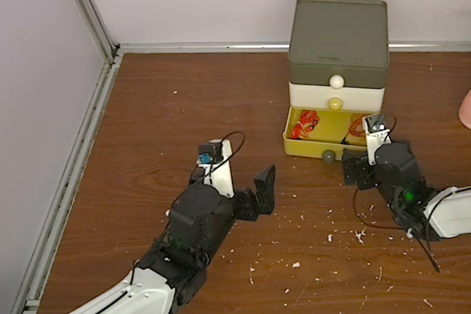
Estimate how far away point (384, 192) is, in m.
0.819
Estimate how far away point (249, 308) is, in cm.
83.2
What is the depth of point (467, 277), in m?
0.861
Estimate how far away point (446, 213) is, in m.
0.676
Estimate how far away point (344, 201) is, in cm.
95.9
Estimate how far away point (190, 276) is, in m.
0.639
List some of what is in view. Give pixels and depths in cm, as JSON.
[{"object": "olive green top drawer", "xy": [356, 65], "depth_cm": 92.4}]
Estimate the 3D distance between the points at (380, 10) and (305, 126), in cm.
30.7
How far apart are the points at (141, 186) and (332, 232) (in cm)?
41.5
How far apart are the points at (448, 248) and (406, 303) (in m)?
0.139
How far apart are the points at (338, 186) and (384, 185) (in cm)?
21.3
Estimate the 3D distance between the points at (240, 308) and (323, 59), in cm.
48.2
